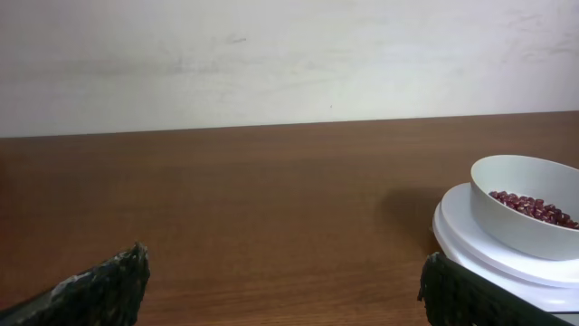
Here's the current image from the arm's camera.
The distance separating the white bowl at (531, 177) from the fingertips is 0.343 m.
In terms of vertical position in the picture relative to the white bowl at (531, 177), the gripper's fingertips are further down.
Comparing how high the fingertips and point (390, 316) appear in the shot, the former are higher.
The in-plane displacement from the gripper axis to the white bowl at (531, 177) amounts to 0.262 m to the right and 0.079 m down.
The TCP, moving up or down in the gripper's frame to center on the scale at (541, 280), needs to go 0.125 m down.
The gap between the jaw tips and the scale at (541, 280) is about 0.270 m.
